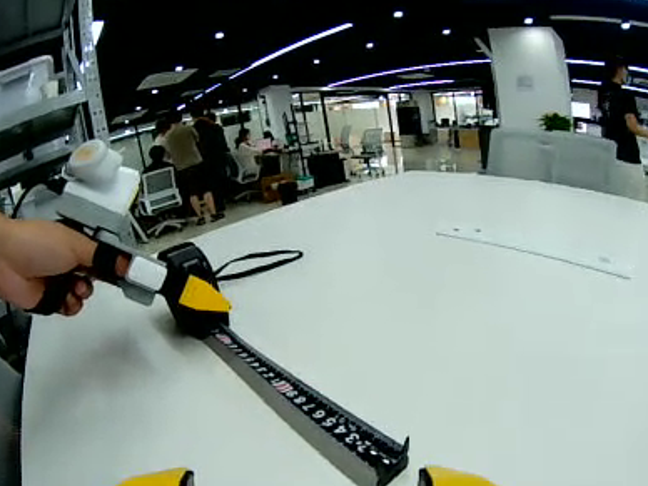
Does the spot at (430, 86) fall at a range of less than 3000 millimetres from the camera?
Nope.
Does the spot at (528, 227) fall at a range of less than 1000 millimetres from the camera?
Yep.
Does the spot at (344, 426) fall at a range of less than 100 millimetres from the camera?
Nope.
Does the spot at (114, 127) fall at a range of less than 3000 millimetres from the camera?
Nope.
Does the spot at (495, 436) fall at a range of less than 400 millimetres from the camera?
Yep.
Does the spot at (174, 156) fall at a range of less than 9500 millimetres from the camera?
Yep.
